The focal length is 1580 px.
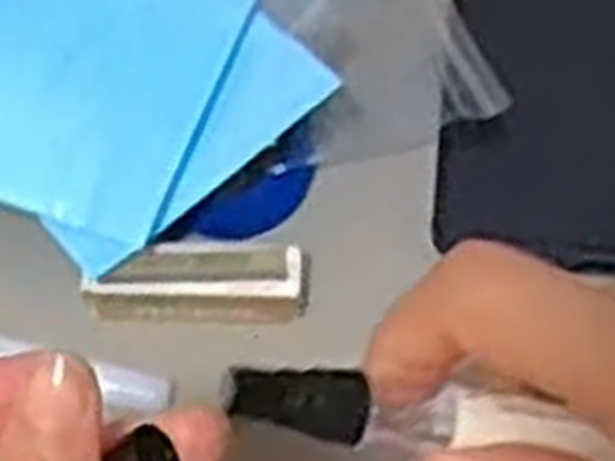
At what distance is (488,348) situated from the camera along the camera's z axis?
27.5 centimetres

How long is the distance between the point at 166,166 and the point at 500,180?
112 mm

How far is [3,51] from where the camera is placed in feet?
1.64

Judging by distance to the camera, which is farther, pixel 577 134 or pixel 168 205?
pixel 577 134

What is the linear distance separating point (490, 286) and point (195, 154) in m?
0.21

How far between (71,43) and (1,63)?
2.4 centimetres

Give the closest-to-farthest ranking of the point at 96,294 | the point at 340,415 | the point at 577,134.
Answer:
the point at 340,415 → the point at 96,294 → the point at 577,134

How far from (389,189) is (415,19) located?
0.07 metres

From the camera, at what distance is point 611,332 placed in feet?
0.88

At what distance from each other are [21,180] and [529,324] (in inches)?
9.64

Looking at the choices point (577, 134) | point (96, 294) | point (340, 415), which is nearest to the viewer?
point (340, 415)

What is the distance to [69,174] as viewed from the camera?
0.48m

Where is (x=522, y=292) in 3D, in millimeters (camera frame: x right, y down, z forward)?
(37, 11, 278)

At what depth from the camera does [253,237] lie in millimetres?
506

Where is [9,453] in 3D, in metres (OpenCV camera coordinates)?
(-0.053, 0.040, 0.281)

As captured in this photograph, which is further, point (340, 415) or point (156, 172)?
point (156, 172)

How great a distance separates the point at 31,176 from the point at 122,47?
0.05m

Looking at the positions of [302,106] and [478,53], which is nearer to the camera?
[302,106]

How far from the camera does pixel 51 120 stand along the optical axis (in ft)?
1.60

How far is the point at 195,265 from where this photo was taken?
47.8 centimetres

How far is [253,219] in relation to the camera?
1.660 ft

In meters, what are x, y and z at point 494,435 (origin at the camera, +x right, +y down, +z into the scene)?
(0.034, 0.037, 0.291)

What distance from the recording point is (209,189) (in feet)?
1.57
